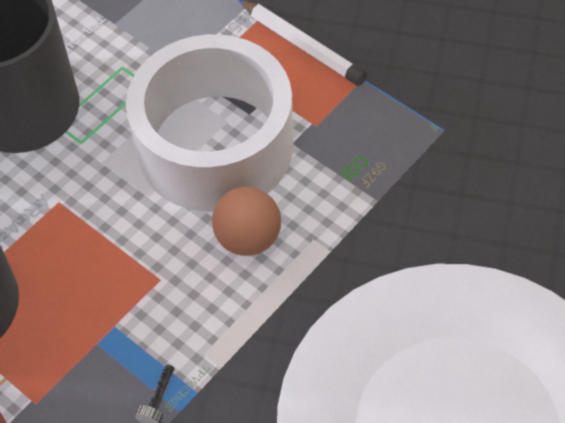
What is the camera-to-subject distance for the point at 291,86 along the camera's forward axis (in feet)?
2.519

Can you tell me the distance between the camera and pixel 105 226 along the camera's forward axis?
2.352ft

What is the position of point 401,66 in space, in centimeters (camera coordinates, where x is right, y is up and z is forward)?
(7.6, 9.3, 77.4)

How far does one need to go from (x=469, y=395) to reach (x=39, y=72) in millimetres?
304

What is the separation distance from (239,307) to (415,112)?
0.567ft

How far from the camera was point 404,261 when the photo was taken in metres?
0.699

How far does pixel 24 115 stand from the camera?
718mm

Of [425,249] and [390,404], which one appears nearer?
[390,404]

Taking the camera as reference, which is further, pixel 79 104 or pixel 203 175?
pixel 79 104

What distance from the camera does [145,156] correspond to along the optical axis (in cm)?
70.1

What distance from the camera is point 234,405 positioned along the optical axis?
0.654 metres

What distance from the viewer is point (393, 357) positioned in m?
0.662

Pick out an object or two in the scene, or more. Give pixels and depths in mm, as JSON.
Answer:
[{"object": "ball", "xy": [246, 221], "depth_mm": 672}]

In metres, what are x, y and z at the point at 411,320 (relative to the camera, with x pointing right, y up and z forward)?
(0.072, -0.060, 0.668)

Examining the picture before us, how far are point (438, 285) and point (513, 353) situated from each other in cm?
5.6

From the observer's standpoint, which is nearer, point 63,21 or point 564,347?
point 564,347

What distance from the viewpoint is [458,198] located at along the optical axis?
720mm

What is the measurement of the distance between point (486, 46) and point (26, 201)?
309 millimetres
